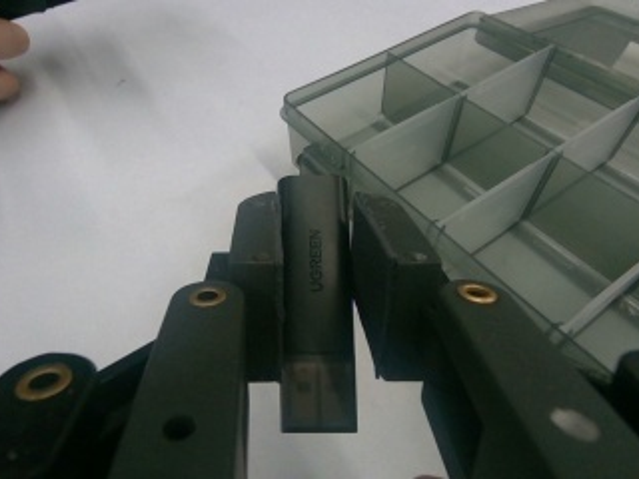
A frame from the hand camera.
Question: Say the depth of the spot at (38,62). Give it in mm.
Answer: 302 mm

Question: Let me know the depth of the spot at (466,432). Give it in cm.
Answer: 6.2 cm

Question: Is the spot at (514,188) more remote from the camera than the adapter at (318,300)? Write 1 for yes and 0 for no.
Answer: 1

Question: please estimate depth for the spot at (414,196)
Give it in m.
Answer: 0.214 m

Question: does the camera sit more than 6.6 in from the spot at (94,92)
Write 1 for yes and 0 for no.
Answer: 1

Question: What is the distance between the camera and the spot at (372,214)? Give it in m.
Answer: 0.091 m

